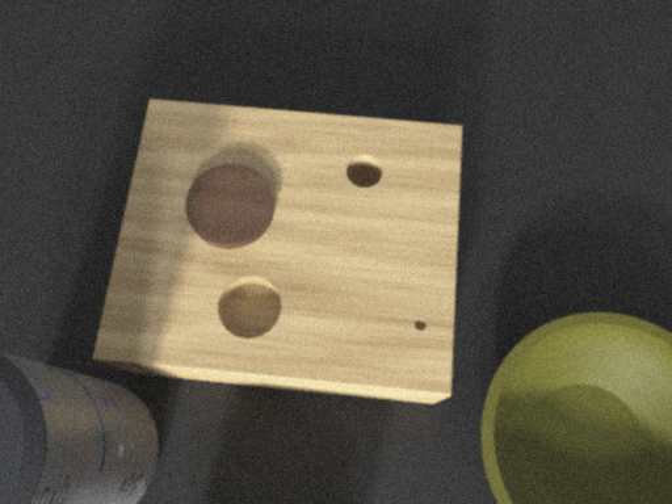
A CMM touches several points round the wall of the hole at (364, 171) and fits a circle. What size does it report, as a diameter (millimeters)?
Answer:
16
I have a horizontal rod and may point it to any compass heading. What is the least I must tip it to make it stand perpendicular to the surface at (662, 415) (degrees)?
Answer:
52
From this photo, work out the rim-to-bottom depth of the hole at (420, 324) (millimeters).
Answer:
4
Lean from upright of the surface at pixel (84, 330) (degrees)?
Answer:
90
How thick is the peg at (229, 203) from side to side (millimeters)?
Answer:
38
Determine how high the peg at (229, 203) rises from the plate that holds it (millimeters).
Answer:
6
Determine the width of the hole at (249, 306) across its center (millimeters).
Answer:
27
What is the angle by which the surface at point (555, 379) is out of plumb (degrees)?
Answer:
56
